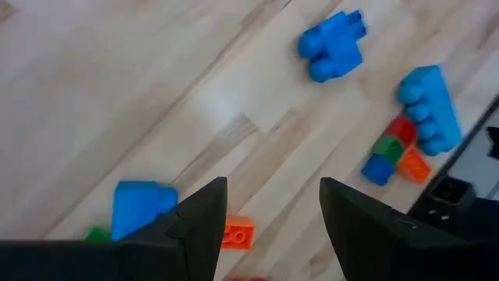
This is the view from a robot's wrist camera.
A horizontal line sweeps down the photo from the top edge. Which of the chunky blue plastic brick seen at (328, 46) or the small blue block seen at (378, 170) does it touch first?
the chunky blue plastic brick
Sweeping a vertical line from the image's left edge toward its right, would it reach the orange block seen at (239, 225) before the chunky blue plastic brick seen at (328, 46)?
yes
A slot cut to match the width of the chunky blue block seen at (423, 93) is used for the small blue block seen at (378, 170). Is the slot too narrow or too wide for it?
too wide
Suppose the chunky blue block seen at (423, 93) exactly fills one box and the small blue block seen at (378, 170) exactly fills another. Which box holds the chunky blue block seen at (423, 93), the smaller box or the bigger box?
the bigger box
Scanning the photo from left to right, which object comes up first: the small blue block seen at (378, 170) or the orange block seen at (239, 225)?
the orange block
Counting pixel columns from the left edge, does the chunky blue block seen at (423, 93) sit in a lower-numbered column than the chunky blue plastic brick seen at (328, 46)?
no
